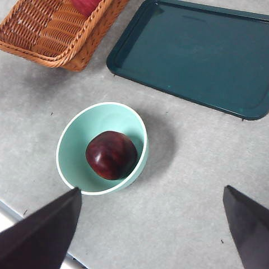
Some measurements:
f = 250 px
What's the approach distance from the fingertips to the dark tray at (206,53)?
roughly 0.291 metres

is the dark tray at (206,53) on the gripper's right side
yes

